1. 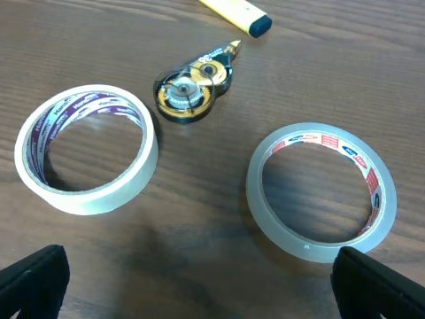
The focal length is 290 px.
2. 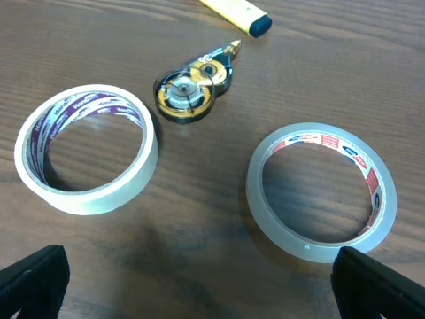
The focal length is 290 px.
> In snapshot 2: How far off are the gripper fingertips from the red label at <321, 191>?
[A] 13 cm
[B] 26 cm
[A]
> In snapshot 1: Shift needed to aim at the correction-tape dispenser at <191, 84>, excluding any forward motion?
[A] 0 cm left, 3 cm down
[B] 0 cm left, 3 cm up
[B]
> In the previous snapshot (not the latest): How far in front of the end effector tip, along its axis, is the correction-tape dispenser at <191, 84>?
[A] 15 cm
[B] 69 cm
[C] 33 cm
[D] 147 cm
[A]
